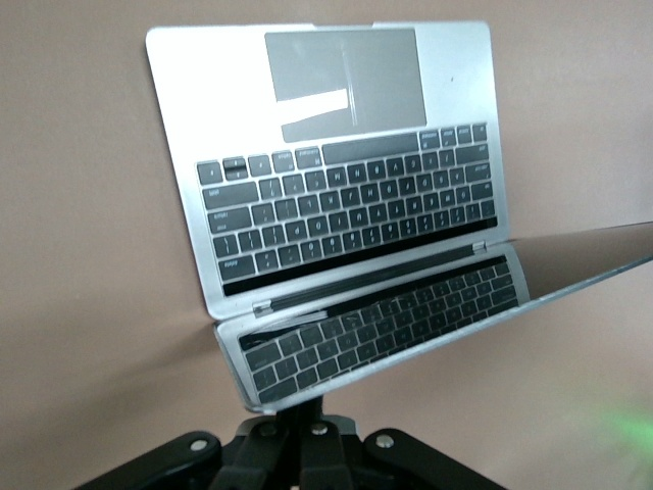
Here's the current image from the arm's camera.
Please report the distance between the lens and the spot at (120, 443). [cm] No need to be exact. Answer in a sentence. Along the camera's viewing axis, the spot at (120, 443) is 29 centimetres out.
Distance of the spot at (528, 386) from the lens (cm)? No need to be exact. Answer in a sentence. In this image, the depth of the spot at (528, 386) is roughly 45 centimetres.
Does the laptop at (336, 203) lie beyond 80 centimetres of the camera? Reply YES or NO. NO.
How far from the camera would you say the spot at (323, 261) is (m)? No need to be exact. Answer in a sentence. The spot at (323, 261) lies at roughly 0.34 metres from the camera.
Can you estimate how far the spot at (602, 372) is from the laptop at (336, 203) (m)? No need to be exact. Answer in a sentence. distance from the laptop at (336, 203) to the spot at (602, 372) is roughly 0.42 metres
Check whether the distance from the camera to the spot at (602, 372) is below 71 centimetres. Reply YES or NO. YES.
